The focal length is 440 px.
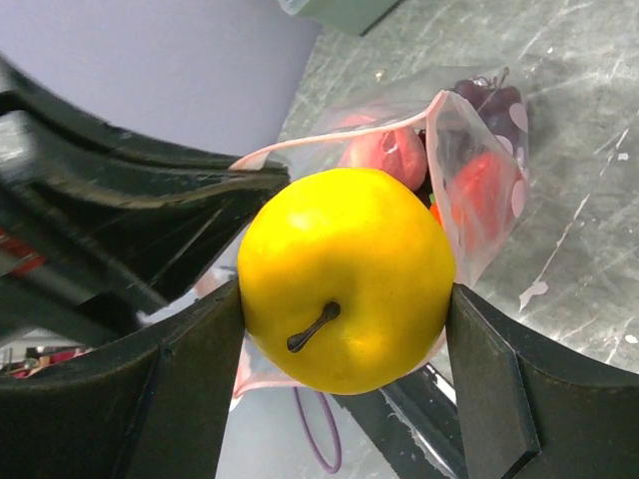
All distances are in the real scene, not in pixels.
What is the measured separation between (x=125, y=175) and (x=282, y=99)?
62.4cm

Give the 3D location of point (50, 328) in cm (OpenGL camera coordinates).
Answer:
(-8.6, -2.9, -15.0)

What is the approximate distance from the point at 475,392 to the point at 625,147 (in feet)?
1.049

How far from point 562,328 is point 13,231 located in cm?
36.4

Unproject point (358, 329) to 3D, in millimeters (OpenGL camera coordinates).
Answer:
(12, -27, -131)

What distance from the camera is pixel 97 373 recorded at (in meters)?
0.075

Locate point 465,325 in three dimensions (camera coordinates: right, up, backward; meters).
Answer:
(0.038, -0.022, -0.110)

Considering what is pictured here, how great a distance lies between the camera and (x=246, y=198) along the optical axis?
198mm

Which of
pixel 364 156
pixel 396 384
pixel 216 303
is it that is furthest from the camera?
pixel 396 384

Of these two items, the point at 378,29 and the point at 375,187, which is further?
the point at 378,29

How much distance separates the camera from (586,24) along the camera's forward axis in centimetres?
35.7

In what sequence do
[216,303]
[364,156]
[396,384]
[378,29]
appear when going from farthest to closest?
1. [378,29]
2. [396,384]
3. [364,156]
4. [216,303]

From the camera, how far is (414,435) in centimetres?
43.9

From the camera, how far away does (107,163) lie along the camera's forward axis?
0.475 feet

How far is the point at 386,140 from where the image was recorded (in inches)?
15.07

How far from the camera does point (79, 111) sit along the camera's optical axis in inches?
6.04

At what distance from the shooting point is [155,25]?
1.999ft

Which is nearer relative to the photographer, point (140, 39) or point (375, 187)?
point (375, 187)

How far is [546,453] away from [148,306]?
16.2 cm

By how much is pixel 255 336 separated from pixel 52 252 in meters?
0.062

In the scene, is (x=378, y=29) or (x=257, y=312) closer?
(x=257, y=312)

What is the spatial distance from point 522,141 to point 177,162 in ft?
0.971

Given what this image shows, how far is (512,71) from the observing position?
1.341 feet
